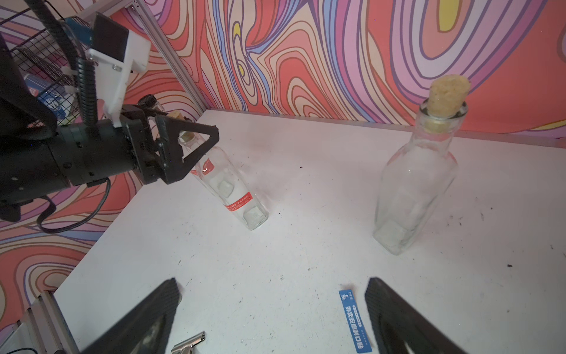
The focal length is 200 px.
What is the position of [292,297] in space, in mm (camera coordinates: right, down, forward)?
(35, 200, 352)

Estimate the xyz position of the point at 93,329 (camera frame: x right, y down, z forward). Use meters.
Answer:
(-0.399, 0.317, 0.440)

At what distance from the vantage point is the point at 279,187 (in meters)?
0.491

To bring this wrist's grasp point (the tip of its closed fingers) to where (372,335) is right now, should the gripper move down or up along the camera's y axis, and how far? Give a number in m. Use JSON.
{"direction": "down", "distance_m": 0.167}

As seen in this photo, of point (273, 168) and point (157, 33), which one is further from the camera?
point (157, 33)

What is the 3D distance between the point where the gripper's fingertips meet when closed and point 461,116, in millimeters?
174

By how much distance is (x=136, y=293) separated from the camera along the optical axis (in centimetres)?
45.4

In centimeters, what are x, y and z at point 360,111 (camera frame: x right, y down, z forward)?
(23.4, -16.2, 52.8)

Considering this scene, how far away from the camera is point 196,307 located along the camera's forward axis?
0.395m

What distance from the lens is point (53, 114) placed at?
182mm

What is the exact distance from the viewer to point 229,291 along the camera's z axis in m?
0.393

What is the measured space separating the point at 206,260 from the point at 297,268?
20.7 cm

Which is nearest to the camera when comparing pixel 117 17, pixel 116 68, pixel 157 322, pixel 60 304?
pixel 157 322

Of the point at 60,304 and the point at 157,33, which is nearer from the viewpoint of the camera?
the point at 60,304

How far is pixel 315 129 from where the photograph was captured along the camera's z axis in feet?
1.843

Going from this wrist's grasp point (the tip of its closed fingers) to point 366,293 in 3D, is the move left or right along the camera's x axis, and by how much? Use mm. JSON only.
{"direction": "right", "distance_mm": 46}

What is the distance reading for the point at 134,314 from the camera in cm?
7.2

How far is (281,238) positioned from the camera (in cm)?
41.8

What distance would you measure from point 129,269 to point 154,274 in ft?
0.291

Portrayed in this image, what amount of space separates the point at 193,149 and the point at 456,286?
42.2cm

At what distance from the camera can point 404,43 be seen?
385 mm

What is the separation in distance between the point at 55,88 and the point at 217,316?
1.756 ft

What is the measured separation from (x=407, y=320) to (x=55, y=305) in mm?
801

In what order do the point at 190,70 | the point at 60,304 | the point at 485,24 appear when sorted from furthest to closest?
1. the point at 190,70
2. the point at 60,304
3. the point at 485,24

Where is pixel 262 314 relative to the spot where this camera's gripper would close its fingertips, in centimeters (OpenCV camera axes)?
(-2.0, 17.8, 25.6)

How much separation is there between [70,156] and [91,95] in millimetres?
65

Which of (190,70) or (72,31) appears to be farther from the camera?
(190,70)
